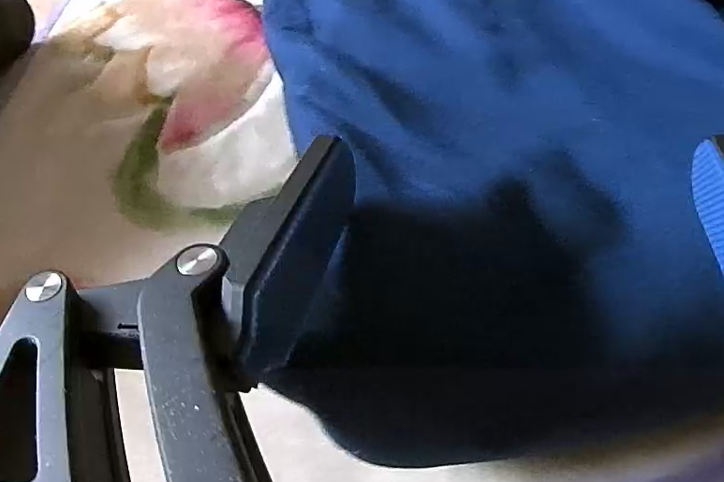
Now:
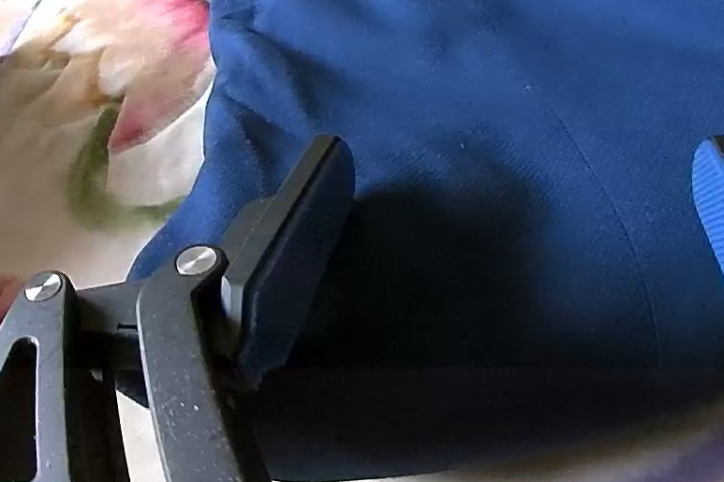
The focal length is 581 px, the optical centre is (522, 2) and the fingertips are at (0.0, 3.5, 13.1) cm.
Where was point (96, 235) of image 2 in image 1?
[151, 234]
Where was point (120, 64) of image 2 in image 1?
[170, 64]
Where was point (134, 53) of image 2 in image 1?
[185, 55]
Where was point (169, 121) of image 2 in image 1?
[222, 126]
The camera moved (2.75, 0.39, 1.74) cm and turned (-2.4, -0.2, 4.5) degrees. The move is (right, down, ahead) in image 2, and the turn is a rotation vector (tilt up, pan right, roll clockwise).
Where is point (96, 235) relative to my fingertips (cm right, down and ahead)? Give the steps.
Match in image 1: (151, 234)
Lens distortion: too large to triangulate
Depth by eye: about 16.4 cm
Right of the camera: about -16.3 cm
Down from the camera: about 8.9 cm
From the fingertips = (right, down, depth) - fingertips = (-16.3, 8.9, 16.4) - (0.0, 3.5, 13.1) = (-16.3, 5.4, 3.3) cm
Is that point where the fingertips would close? no
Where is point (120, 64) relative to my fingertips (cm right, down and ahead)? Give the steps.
Match in image 1: (170, 64)
Lens distortion: too large to triangulate
Depth by eye: about 24.8 cm
Right of the camera: about -20.9 cm
Down from the camera: about 3.2 cm
From the fingertips = (right, down, depth) - fingertips = (-20.9, 3.2, 24.8) - (0.0, 3.5, 13.1) = (-20.9, -0.3, 11.7) cm
Is that point where the fingertips would close? no
